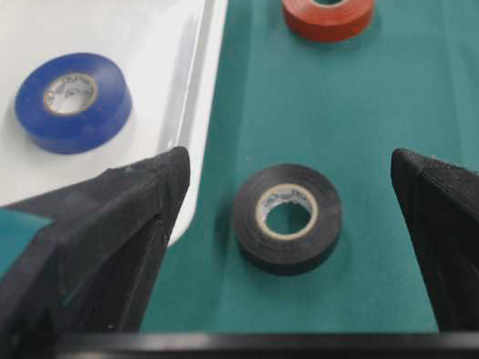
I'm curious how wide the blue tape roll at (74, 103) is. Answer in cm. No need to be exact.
~7 cm

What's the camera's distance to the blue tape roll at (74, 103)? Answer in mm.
~417 mm

